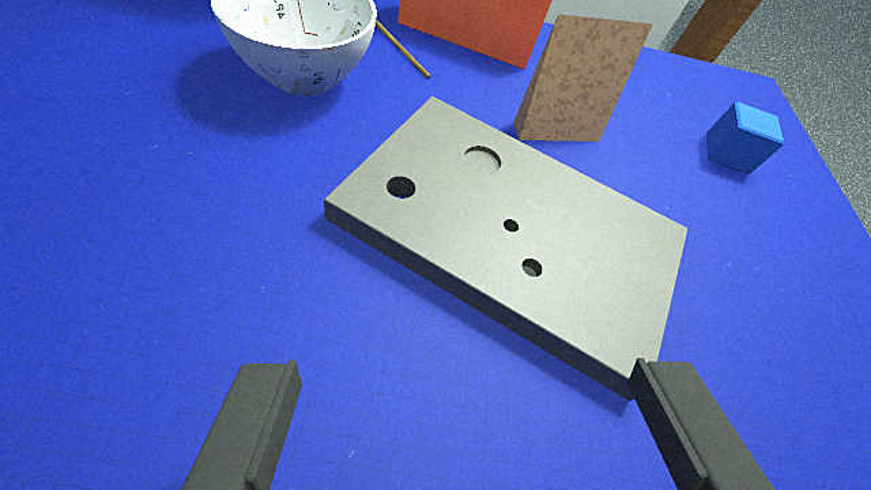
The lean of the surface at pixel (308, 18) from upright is 31°.
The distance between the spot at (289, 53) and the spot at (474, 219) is 13.0 cm.
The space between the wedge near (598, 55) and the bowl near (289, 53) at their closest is 10.0 cm.
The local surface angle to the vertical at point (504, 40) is 0°.
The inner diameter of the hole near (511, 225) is 0.8 cm.
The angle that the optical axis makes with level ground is 55°.
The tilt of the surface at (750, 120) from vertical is 90°.
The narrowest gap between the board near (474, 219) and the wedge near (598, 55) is 2.2 cm.
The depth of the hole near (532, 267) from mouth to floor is 0.8 cm.
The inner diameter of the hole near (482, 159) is 2.2 cm.
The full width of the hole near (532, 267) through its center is 1.1 cm.
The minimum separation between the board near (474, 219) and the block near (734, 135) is 10.1 cm.
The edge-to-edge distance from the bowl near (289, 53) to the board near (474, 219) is 4.5 cm.
